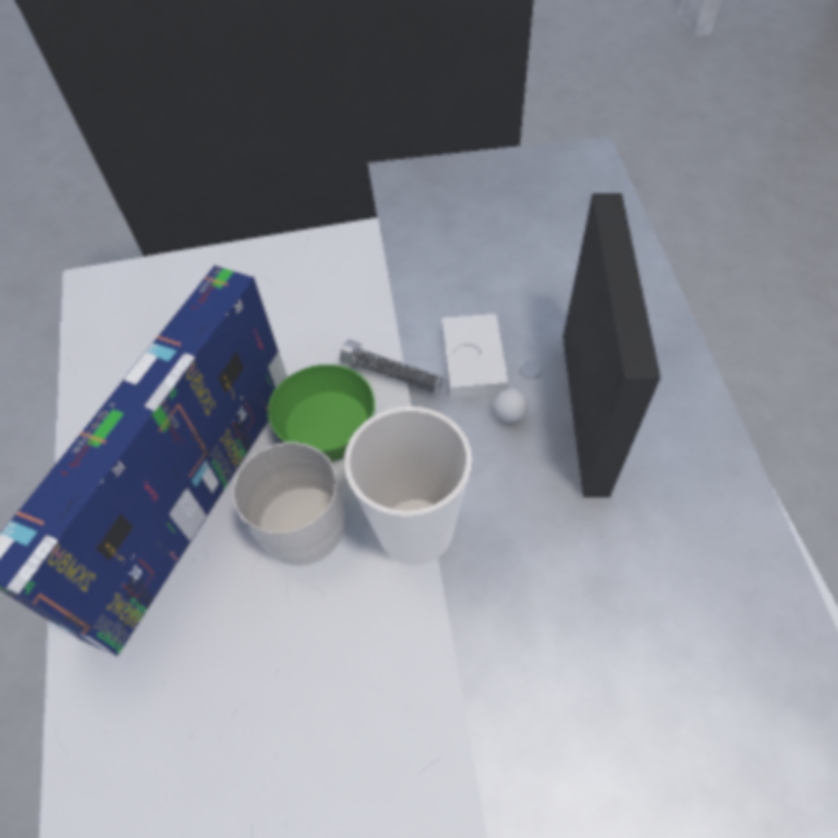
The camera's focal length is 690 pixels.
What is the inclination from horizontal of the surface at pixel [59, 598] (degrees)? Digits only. 90
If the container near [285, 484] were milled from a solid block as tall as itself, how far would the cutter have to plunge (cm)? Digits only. 6.0
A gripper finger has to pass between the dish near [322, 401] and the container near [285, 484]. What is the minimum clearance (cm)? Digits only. 1.4
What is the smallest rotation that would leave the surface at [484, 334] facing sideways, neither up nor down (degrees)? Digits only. 89
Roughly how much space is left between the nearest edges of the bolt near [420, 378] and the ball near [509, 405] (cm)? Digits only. 5.0
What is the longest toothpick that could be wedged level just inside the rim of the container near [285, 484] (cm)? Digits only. 7.0
